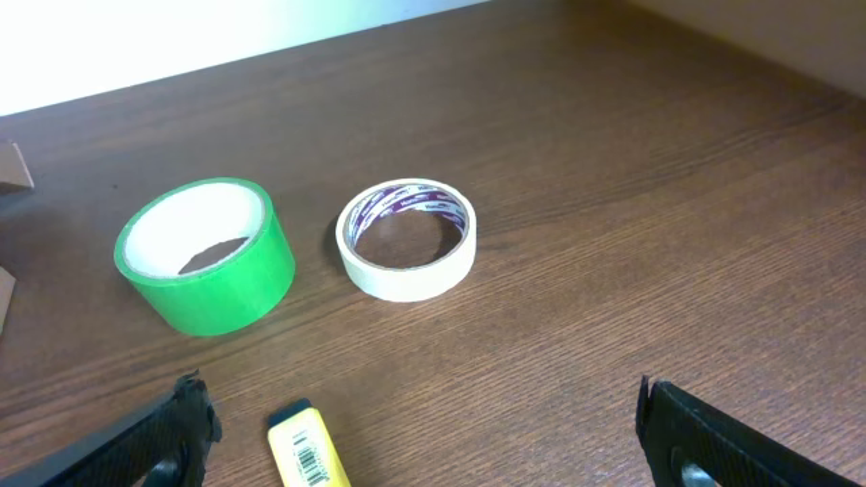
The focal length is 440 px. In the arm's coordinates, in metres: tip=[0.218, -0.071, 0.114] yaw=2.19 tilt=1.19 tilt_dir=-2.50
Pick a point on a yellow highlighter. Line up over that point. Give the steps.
Yellow highlighter: at (302, 445)
Going straight down, the gripper lands: below the picture
Offset right in the picture ~ -0.065 m
Offset up in the picture ~ 0.029 m
Picture right, in the arm's axes = (cos(yaw), sin(yaw)) = (cos(2.19), sin(2.19)) = (-0.580, 0.814)
Picture up, in the arm's axes = (-sin(yaw), cos(yaw)) = (-0.814, -0.580)
Move = offset right * picture right + offset up * picture up = -0.065 * (-0.580, 0.814) + 0.029 * (-0.814, -0.580) = (0.014, -0.070) m
Target = tip + move = (0.218, -0.071) + (0.014, -0.070) = (0.232, -0.141) m
Distance to move = sqrt(0.014**2 + (-0.070)**2) = 0.071 m
Lined up before moving (within 0.02 m)? 0.071 >= 0.02, so no
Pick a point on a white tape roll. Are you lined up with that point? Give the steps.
White tape roll: at (401, 195)
Going straight down, the gripper lands: below the picture
Offset right in the picture ~ -0.029 m
Offset up in the picture ~ 0.202 m
Picture right, in the arm's axes = (cos(yaw), sin(yaw)) = (cos(2.19), sin(2.19)) = (-0.580, 0.814)
Picture up, in the arm's axes = (-sin(yaw), cos(yaw)) = (-0.814, -0.580)
Move = offset right * picture right + offset up * picture up = -0.029 * (-0.580, 0.814) + 0.202 * (-0.814, -0.580) = (-0.148, -0.141) m
Target = tip + move = (0.218, -0.071) + (-0.148, -0.141) = (0.070, -0.212) m
Distance to move = sqrt((-0.148)**2 + (-0.141)**2) = 0.204 m
Lined up (within 0.02 m)? 0.204 >= 0.02, so no
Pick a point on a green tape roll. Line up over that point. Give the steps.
Green tape roll: at (211, 299)
Going straight down, the gripper lands: below the picture
Offset right in the picture ~ -0.126 m
Offset up in the picture ~ 0.101 m
Picture right, in the arm's axes = (cos(yaw), sin(yaw)) = (cos(2.19), sin(2.19)) = (-0.580, 0.814)
Picture up, in the arm's axes = (-sin(yaw), cos(yaw)) = (-0.814, -0.580)
Move = offset right * picture right + offset up * picture up = -0.126 * (-0.580, 0.814) + 0.101 * (-0.814, -0.580) = (-0.009, -0.161) m
Target = tip + move = (0.218, -0.071) + (-0.009, -0.161) = (0.209, -0.232) m
Distance to move = sqrt((-0.009)**2 + (-0.161)**2) = 0.161 m
Lined up before moving (within 0.02 m)? 0.161 >= 0.02, so no
